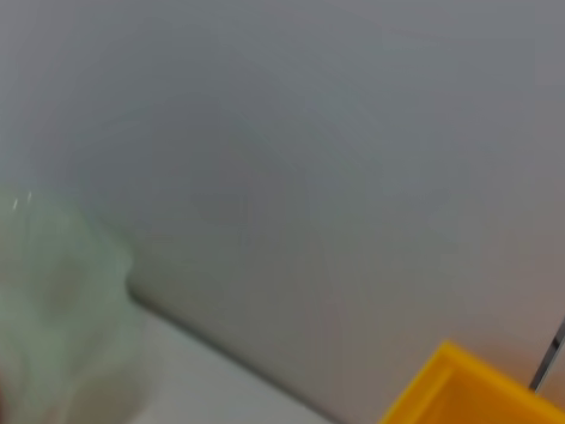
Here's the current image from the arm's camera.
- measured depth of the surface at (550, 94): 26.1 cm
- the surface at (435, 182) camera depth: 30.7 cm
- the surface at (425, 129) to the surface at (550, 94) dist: 5.3 cm
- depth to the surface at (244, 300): 41.8 cm
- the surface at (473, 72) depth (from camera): 27.4 cm
